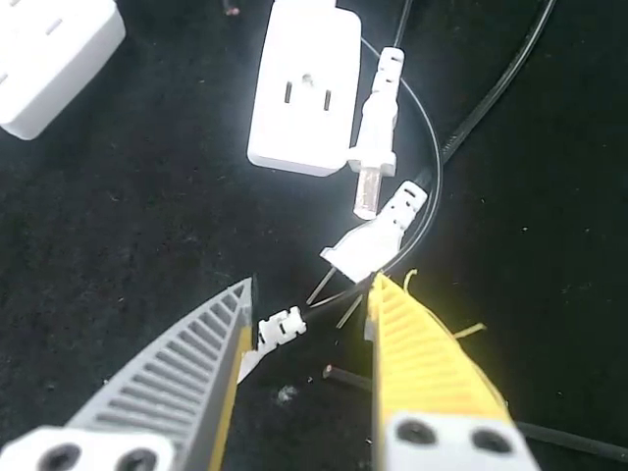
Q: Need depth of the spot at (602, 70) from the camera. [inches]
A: Looks like 6 in.
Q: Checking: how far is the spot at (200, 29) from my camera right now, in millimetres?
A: I'd estimate 150 mm.
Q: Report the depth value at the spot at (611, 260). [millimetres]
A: 162 mm.
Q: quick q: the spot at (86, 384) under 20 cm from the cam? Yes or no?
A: Yes
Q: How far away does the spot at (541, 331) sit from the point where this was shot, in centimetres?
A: 16 cm.
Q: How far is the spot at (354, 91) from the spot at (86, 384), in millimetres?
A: About 127 mm apart.
